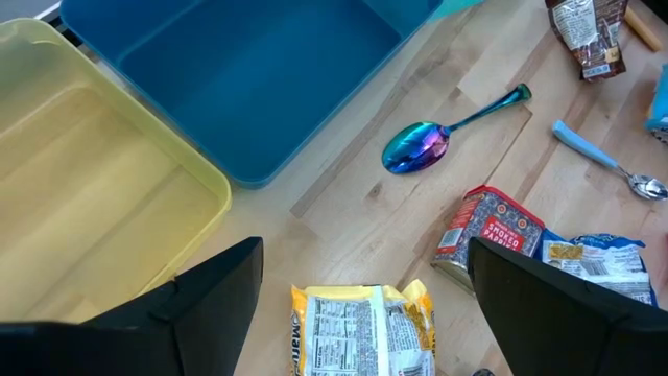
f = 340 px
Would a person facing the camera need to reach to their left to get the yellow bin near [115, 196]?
no
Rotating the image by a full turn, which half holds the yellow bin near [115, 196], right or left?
left
